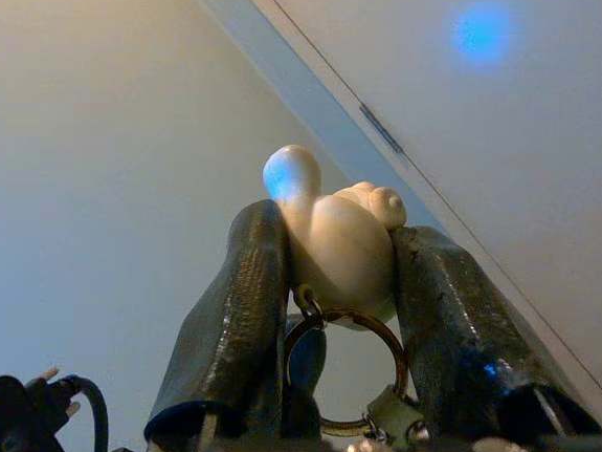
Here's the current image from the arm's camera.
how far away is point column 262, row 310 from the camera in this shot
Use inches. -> 2.5 inches.
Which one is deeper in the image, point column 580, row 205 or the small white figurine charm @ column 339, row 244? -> Point column 580, row 205 is the more distant one.
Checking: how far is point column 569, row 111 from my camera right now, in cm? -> That's 58.1 centimeters.
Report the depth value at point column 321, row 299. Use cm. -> Close to 8.8 centimeters.
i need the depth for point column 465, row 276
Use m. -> 0.069 meters.
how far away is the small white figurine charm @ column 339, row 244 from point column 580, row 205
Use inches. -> 26.0 inches
